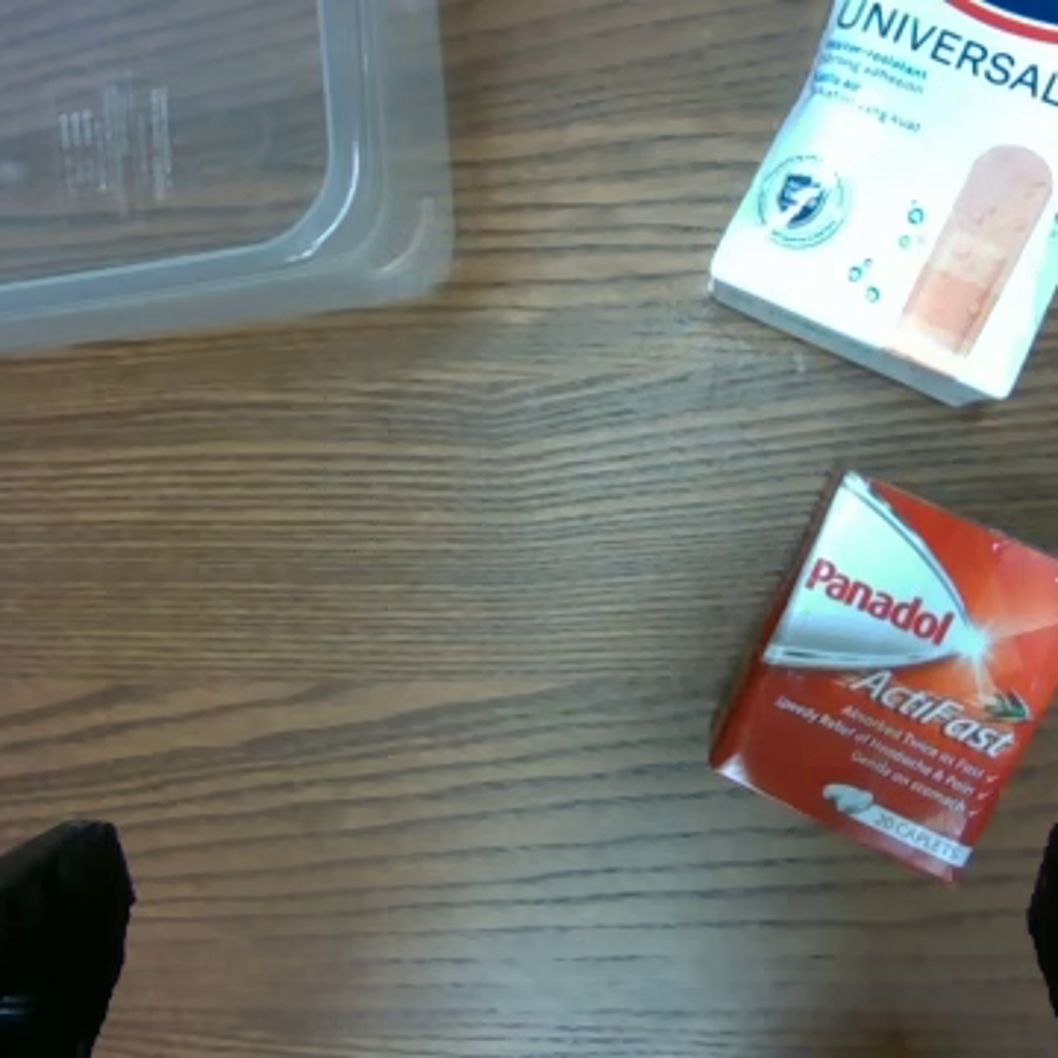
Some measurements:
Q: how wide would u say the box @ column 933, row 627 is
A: Width-wise, the box @ column 933, row 627 comes in at 69mm.
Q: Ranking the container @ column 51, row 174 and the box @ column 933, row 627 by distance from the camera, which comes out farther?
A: Of the container @ column 51, row 174 and the box @ column 933, row 627, the one with the larger depth is the container.
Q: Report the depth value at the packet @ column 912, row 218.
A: The packet @ column 912, row 218 lies at roughly 222mm from the camera.
